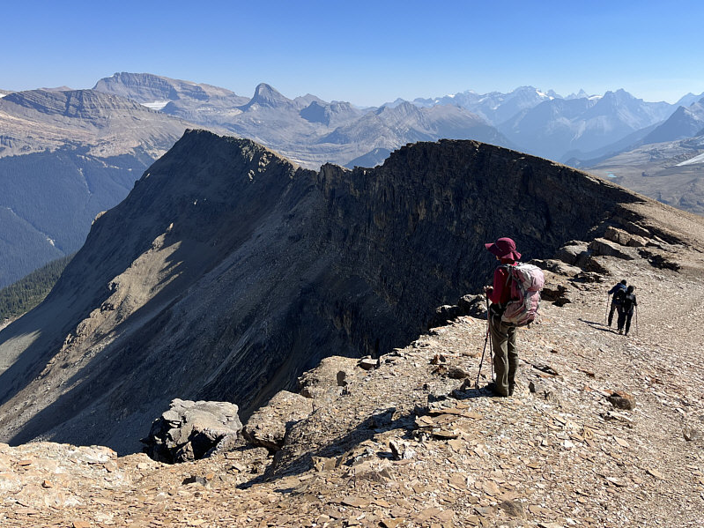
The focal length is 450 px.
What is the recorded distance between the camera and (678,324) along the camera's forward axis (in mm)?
19761

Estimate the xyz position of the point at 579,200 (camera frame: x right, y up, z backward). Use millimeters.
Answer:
(21335, 5951, -41885)

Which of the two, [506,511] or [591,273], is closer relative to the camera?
[506,511]

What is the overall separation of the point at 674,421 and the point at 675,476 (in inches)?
110

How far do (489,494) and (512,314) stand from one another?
3976 millimetres

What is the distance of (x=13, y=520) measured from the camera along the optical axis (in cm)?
815

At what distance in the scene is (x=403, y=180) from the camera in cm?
6537

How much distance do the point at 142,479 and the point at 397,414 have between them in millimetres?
6838

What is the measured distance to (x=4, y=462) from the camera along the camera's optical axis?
34.4 ft

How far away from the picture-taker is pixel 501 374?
10793mm

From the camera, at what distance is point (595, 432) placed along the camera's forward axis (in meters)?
10.3

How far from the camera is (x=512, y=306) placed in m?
10.4

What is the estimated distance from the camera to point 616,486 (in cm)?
872

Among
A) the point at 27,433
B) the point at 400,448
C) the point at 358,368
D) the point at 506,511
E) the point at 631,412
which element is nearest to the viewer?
the point at 506,511

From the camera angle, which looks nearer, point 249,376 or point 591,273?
point 591,273

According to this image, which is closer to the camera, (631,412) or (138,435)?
(631,412)

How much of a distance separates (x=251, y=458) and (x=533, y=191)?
4249 cm

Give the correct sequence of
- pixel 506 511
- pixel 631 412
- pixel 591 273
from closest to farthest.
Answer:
pixel 506 511
pixel 631 412
pixel 591 273

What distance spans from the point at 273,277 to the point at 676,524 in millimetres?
70678

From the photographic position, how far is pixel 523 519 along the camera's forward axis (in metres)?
7.52

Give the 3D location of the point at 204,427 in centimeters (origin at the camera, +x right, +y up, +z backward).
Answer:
(-582, -649, -1796)

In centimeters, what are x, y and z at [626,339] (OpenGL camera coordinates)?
(1077, -297, -1746)

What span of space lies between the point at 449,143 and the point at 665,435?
50724 millimetres
